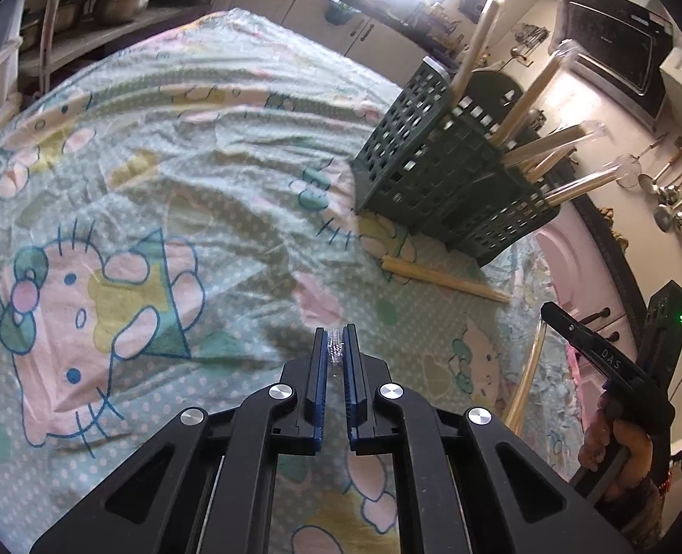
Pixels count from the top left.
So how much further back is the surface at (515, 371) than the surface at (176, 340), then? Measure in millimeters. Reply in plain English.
The surface at (515, 371) sits deeper in the scene than the surface at (176, 340), by 126 millimetres.

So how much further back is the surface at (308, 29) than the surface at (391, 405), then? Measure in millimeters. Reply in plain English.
The surface at (308, 29) sits deeper in the scene than the surface at (391, 405), by 1009 millimetres.

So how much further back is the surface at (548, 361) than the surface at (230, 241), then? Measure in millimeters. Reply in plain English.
The surface at (548, 361) sits deeper in the scene than the surface at (230, 241), by 146 millimetres.

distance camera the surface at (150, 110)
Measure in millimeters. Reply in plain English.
The surface at (150, 110) sits 154 millimetres from the camera.

